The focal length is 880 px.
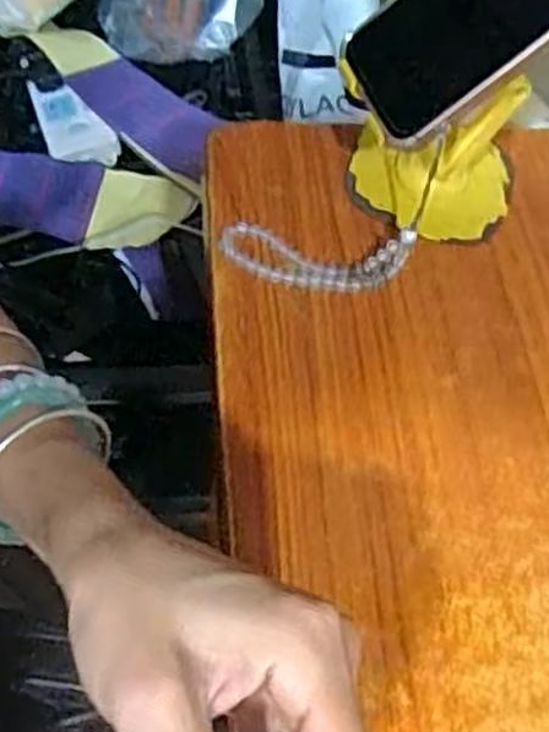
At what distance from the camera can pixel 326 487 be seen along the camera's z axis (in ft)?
1.32

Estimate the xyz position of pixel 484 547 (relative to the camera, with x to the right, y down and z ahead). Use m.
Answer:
(0.090, 0.078, 0.400)

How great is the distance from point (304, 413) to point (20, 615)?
17.21 inches

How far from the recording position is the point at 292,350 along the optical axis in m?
0.44

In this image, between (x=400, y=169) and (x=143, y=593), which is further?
(x=400, y=169)

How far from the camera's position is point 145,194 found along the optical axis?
885 millimetres

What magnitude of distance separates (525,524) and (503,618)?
0.04 m

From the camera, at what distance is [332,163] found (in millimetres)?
505

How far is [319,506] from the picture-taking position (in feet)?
1.30

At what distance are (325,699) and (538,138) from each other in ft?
1.33

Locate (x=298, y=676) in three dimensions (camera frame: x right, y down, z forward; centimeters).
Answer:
(0.6, 7.7, 22.9)

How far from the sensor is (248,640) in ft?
0.77

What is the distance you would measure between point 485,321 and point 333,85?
41.8 cm

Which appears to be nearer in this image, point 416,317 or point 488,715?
point 488,715

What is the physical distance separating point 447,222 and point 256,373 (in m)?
0.14

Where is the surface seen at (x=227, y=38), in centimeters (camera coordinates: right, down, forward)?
(-5.3, -37.3, 98.1)

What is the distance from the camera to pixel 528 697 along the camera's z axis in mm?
371

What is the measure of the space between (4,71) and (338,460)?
28.65 inches

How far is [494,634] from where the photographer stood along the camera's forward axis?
0.38 meters

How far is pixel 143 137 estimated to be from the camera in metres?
0.93

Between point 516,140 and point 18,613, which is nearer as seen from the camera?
point 516,140

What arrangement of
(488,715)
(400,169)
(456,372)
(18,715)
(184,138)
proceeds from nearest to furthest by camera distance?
(488,715) → (456,372) → (400,169) → (18,715) → (184,138)

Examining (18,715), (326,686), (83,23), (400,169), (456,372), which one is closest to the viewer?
(326,686)
